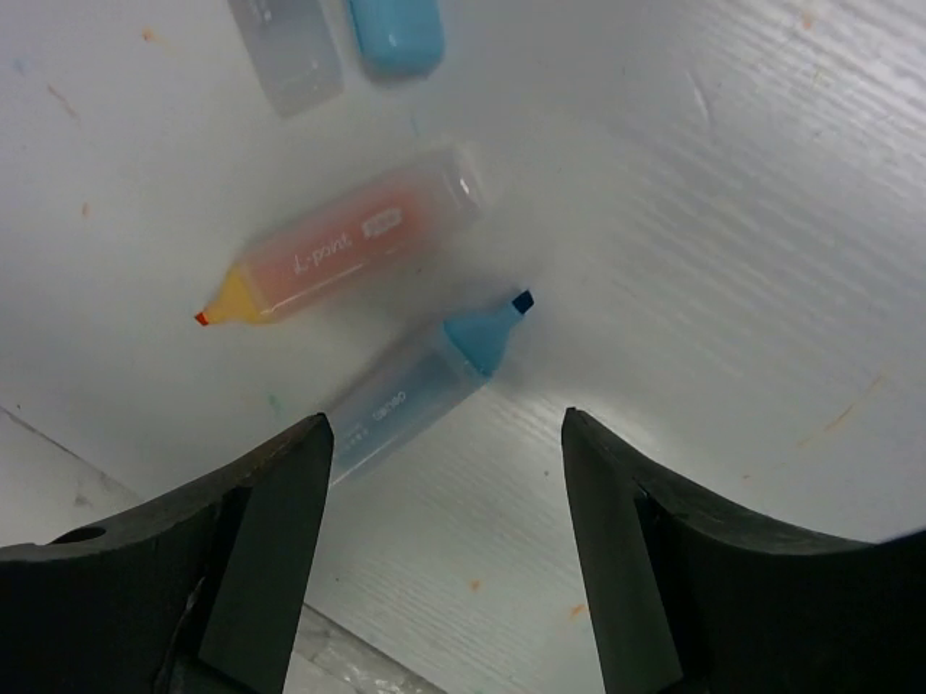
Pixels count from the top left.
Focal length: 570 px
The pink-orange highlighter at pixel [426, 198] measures 2 centimeters across.
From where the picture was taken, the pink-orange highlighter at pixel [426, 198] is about 16 centimeters away.
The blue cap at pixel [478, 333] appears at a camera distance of 17 centimeters.
